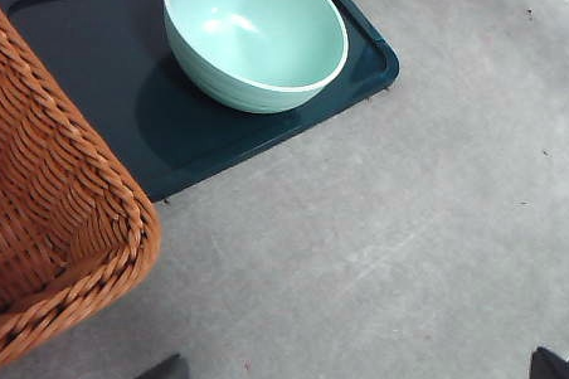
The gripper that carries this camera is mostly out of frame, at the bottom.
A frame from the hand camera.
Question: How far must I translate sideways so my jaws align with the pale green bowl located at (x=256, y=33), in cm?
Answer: left by 8.0 centimeters

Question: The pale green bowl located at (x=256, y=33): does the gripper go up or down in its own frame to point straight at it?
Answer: up

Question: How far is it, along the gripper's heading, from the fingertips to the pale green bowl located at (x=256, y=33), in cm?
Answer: around 34.6 centimeters

